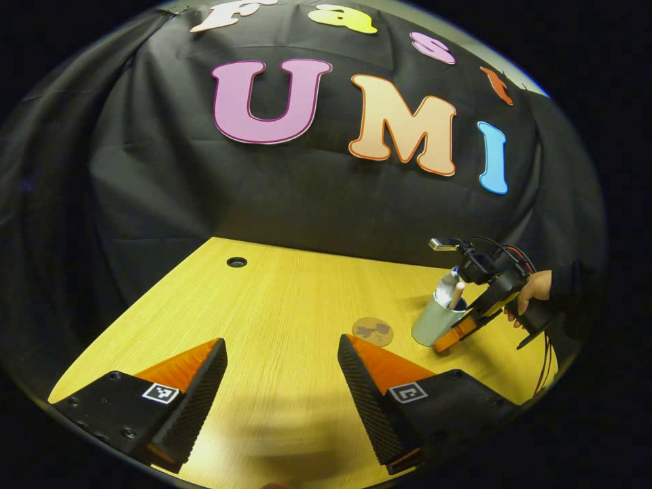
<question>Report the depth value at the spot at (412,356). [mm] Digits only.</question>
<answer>315</answer>
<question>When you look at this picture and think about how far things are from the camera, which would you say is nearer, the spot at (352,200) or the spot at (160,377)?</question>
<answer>spot at (160,377)</answer>
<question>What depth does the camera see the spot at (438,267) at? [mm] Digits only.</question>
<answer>709</answer>
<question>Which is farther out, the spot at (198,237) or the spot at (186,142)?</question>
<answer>spot at (198,237)</answer>
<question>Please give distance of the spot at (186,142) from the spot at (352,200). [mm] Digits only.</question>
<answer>487</answer>
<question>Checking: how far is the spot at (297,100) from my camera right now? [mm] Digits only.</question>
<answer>417</answer>
